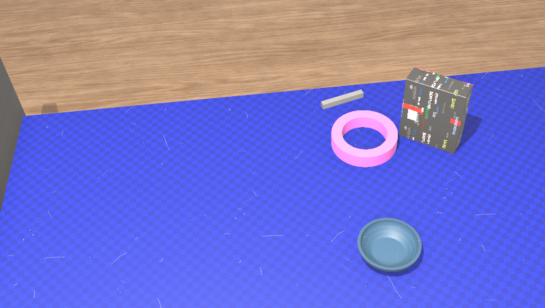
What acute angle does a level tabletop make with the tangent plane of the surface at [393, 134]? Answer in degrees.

0°

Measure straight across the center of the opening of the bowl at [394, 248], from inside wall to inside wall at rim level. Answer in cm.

8 centimeters

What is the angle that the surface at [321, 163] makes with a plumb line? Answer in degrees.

90°

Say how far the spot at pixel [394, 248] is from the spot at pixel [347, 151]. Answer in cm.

19 centimeters

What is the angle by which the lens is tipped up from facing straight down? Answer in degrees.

43°

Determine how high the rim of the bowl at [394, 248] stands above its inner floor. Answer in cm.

2 centimeters

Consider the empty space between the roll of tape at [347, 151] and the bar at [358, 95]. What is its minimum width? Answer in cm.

5 centimeters

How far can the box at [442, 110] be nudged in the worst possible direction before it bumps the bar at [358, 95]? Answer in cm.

10 centimeters

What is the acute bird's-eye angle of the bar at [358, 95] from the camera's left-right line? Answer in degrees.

21°

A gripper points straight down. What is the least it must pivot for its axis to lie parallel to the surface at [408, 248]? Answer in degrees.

58°

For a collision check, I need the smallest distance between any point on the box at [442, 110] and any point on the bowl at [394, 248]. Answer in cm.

19 centimeters

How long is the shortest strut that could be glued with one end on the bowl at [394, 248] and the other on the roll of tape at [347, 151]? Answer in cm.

12 centimeters

